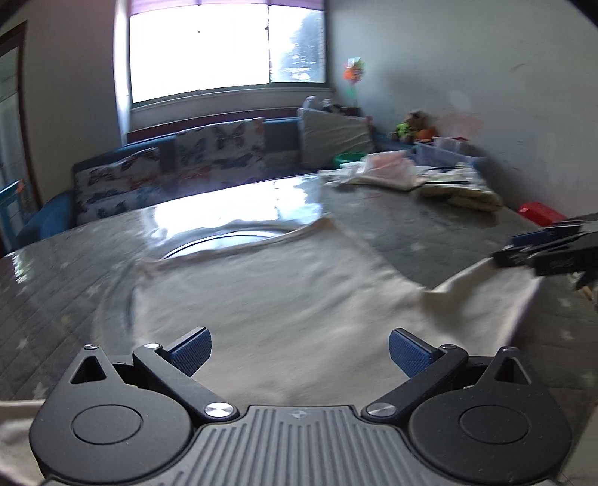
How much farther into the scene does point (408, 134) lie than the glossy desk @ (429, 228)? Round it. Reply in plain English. The gap is 147 cm.
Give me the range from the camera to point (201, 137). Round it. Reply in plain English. Depth: 162 cm.
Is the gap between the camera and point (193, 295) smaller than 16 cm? Nope
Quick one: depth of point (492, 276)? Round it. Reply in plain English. About 29 cm.
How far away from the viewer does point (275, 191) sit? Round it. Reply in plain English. Its depth is about 58 cm.
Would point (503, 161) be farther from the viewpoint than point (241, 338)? Yep
